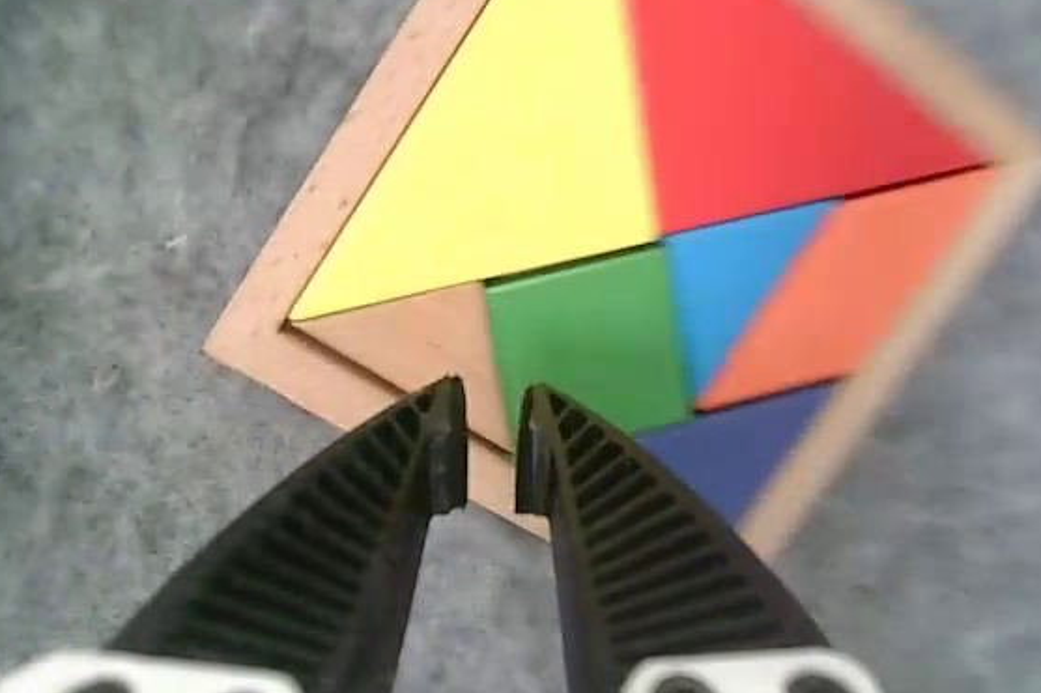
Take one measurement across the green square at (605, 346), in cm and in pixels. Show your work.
Actual size ≈ 4.0 cm
Opposite edges: (497, 366), (675, 334)
Size in the image = √((675 − 497)² + (366 − 334)²) = 181 px
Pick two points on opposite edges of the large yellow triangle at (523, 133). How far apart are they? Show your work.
Actual size ≈ 5.3 cm
Opposite edges: (440, 80), (653, 216)
Size in the image = √((653 − 440)² + (216 − 80)²) = 253 px
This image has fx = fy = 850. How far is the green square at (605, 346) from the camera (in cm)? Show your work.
Distance = focal length × actual size ÷ size in the image = 850 × 4.0 ÷ 181 = 18.8 cm
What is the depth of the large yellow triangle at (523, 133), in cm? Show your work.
Distance = focal length × actual size ÷ size in the image = 850 × 5.3 ÷ 253 = 17.8 cm
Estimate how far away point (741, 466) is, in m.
0.19
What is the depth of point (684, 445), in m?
0.19
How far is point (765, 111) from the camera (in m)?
0.18
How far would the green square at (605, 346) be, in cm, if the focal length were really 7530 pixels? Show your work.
Distance = focal length × actual size ÷ size in the image = 7530 × 4.0 ÷ 181 = 166.4 cm
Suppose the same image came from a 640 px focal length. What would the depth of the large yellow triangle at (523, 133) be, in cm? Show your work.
Distance = focal length × actual size ÷ size in the image = 640 × 5.3 ÷ 253 = 13.4 cm
